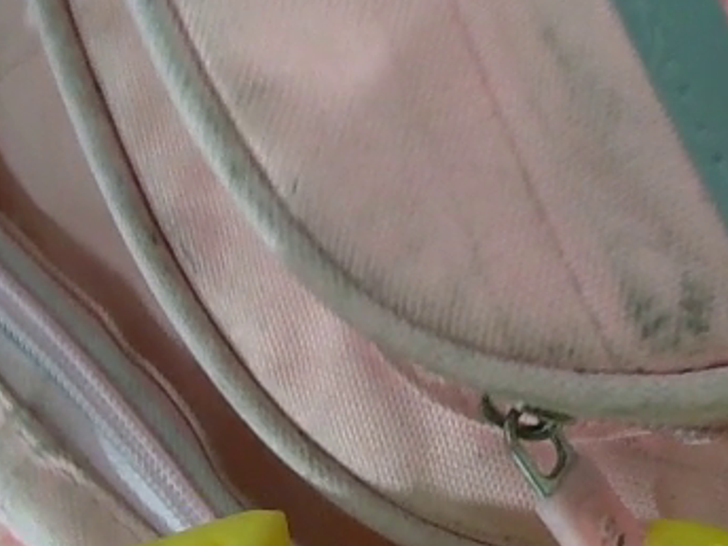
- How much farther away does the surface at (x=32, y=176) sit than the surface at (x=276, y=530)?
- About 6.3 centimetres
